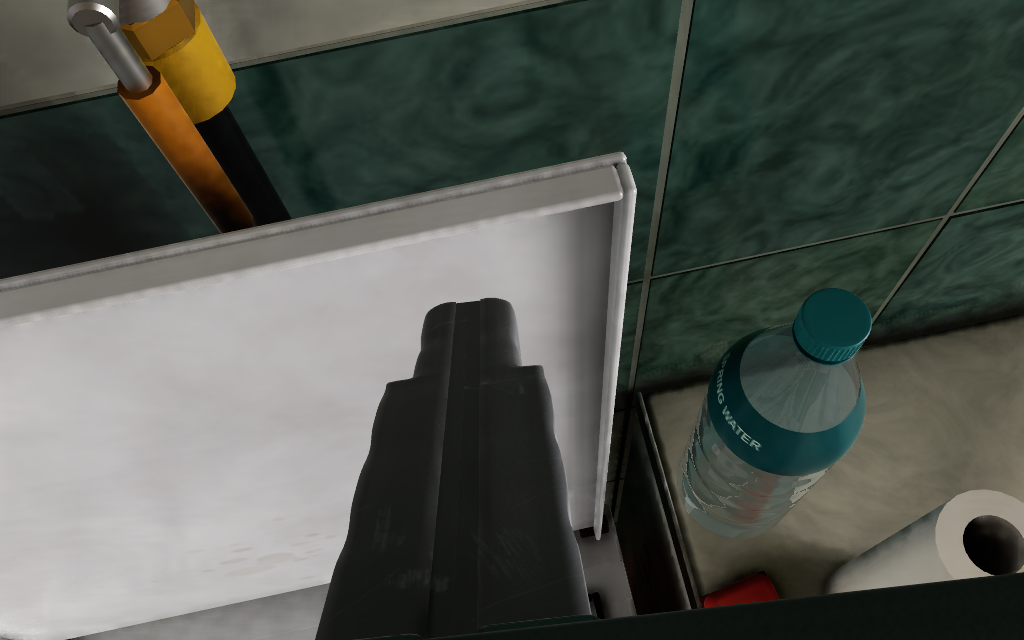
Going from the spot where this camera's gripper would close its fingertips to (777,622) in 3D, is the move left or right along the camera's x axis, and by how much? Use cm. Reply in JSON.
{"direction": "right", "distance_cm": 3.3}

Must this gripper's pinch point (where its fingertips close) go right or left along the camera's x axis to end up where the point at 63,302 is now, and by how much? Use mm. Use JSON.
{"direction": "left", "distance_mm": 120}

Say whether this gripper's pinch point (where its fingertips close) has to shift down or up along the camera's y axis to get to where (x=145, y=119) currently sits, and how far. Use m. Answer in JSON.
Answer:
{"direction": "up", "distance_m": 0.065}

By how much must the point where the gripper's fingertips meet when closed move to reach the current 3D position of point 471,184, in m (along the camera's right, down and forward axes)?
(-0.003, -0.047, 0.041)

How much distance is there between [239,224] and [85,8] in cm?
9.8

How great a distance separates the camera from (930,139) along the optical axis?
48.0 cm

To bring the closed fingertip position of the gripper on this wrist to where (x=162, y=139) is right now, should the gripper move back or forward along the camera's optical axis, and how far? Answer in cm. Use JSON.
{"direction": "forward", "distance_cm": 4.4}

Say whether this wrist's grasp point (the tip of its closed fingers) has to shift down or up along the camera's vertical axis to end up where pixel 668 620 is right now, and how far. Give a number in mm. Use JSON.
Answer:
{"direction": "down", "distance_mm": 21}

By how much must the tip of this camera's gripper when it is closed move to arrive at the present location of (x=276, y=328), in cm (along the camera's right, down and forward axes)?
(-7.5, -0.3, 9.0)

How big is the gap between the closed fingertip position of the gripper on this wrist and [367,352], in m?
0.13

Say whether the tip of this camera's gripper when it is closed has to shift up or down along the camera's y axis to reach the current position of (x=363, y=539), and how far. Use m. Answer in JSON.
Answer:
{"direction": "down", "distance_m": 0.023}

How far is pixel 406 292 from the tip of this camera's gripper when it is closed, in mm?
91

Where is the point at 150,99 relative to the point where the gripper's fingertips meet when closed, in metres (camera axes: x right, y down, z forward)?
(-0.093, -0.069, 0.029)

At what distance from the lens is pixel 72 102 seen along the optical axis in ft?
1.10

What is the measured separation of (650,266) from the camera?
1.818 ft

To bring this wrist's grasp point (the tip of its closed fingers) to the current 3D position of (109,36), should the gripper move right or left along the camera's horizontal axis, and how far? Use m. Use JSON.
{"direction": "left", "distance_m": 0.096}

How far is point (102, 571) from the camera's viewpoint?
0.53 meters

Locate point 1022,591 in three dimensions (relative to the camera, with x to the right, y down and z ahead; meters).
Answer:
(0.045, 0.024, 0.074)
